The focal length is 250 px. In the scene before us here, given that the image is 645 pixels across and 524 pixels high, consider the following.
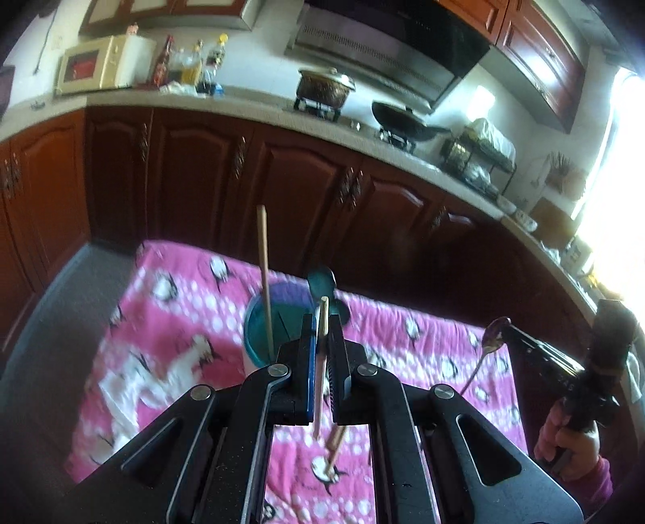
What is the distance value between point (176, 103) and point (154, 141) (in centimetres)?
17.1

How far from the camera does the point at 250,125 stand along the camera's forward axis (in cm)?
71.4

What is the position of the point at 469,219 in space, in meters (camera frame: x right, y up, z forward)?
(0.704, 0.205, 0.995)

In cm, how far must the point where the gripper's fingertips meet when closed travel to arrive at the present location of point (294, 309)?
19.0

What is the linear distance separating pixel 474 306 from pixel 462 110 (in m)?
1.151

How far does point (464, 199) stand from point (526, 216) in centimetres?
52.5

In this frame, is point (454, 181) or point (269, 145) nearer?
point (269, 145)

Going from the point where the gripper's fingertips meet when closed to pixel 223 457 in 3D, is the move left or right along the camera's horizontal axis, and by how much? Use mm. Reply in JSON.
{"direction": "left", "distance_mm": 22}

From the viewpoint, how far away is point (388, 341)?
445mm

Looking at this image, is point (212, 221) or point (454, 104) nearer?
point (212, 221)

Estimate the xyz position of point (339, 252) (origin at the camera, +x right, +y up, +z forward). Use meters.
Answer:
(0.088, 0.046, 1.066)

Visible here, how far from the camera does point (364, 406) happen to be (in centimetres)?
6.8

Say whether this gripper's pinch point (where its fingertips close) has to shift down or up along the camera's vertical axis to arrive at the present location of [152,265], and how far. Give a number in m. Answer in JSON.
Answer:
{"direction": "up", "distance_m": 0.032}

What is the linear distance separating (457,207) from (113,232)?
5.272ft

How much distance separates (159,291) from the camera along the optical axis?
34.1cm

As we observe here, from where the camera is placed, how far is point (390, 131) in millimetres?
970

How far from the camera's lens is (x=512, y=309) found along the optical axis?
0.829m

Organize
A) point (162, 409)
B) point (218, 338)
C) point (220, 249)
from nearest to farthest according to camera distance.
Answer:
point (162, 409), point (218, 338), point (220, 249)

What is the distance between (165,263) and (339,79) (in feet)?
2.890

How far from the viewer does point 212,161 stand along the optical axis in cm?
77.7

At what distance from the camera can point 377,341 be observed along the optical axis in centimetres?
44.2

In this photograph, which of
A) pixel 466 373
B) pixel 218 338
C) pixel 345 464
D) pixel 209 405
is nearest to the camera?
pixel 209 405

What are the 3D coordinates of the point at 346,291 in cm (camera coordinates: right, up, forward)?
(13.5, -13.8, 121.9)

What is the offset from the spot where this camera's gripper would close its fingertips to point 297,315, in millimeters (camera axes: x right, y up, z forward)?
(-28, -33, 187)

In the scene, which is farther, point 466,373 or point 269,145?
point 269,145

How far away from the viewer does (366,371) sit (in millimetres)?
79

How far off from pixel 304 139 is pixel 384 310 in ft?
2.019
